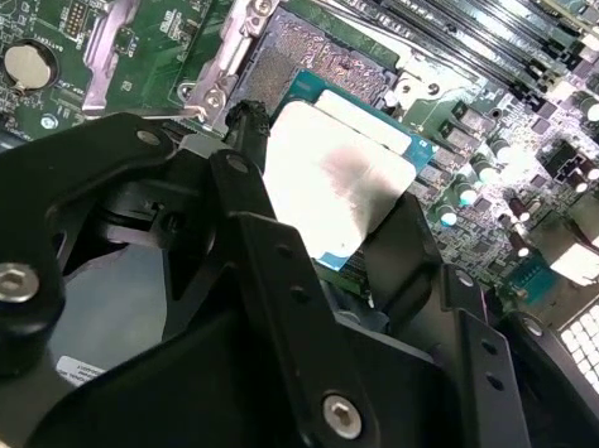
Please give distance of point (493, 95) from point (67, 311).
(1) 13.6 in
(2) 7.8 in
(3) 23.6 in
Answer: (2) 7.8 in
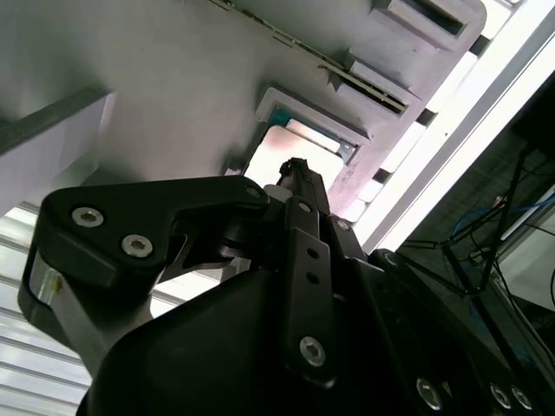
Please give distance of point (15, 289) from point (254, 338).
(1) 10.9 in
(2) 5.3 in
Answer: (1) 10.9 in
